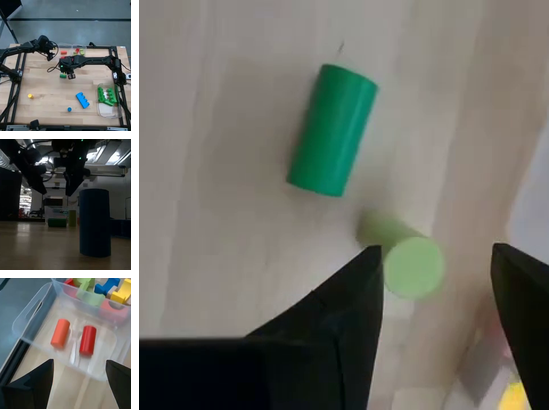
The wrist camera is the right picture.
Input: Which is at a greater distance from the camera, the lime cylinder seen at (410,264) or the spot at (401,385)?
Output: The spot at (401,385)
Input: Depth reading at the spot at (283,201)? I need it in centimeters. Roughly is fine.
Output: 21 cm
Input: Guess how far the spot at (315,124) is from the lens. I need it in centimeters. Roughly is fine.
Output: 19 cm
